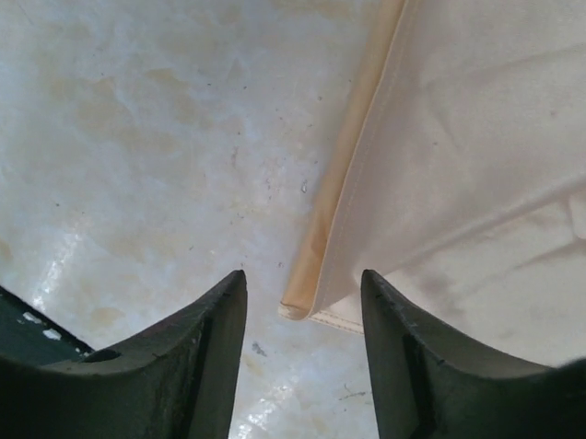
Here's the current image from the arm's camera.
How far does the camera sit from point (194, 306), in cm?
roughly 10.3 centimetres
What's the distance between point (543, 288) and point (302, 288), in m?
roughly 0.126 metres
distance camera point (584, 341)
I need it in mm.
roughly 201 millimetres
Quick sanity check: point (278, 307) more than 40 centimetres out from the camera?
no
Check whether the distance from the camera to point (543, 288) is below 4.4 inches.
no
